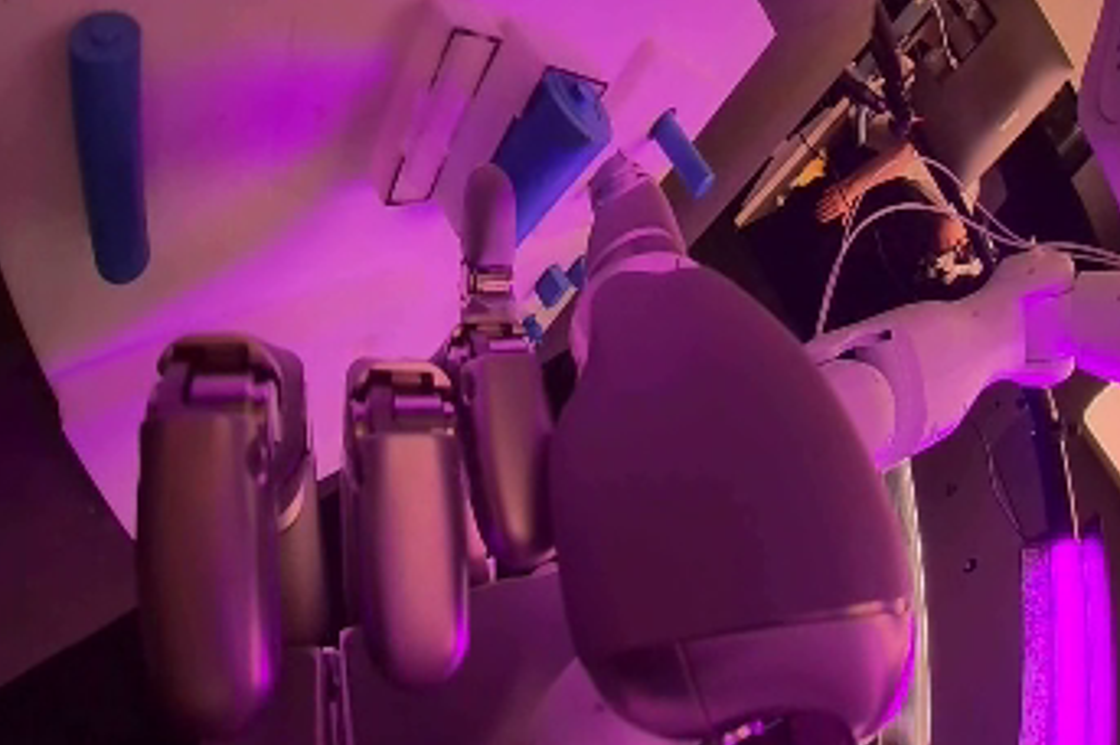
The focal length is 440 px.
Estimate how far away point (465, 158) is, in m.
0.14
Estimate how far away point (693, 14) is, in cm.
19.6
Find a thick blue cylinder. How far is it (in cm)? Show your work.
Pixel: (566, 122)
Endpoints: (514, 127), (573, 178)
Size in the image = √((573 - 514)² + (178 - 127)²) = 78 px
Physical size ≈ 2.4 cm
Depth = focal length × physical size / size in the image = 440 × 2.4 / 78 = 13.5 cm
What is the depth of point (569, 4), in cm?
14.1
